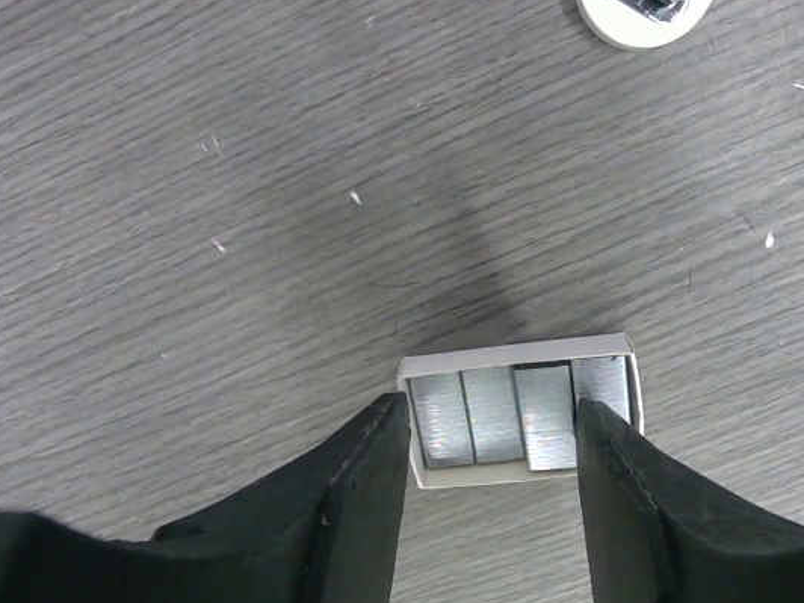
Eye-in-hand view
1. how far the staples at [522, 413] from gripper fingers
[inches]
The gap between the jaw tips and the staples at [522, 413] is about 0.3 inches.
